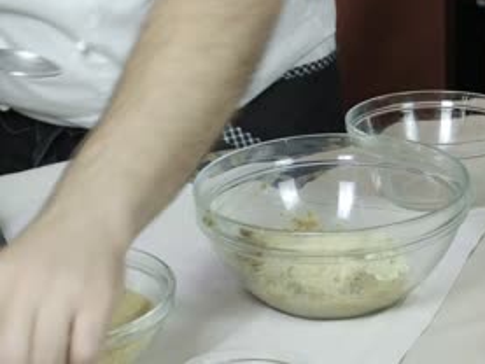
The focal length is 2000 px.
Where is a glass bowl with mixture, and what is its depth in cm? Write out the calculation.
Position in the image: (331, 221)
Edge pixels: (198, 221), (464, 214)
Apparent size = √((464 - 198)² + (221 - 214)²) = 266 px
Real size ≈ 26.2 cm
Depth = focal length · real size / apparent size = 2000 · 26.2 / 266 = 197.0 cm
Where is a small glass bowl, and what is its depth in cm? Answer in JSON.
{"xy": [449, 126], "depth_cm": 220.0}
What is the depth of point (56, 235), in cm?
153.2
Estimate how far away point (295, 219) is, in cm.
198.4
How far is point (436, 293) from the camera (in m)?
1.90
